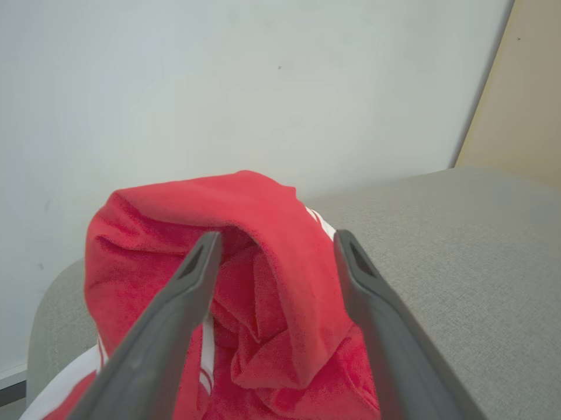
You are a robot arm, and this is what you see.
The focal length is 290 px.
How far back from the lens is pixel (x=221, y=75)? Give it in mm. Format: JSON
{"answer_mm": 455}

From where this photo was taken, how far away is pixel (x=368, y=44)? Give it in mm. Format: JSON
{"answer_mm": 563}

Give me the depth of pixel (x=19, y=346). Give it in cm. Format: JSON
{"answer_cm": 47.9}

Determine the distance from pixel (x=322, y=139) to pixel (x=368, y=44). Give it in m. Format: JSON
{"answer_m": 0.206}

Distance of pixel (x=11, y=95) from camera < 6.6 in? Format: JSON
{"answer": false}

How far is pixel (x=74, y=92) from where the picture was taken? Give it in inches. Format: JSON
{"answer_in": 14.2}

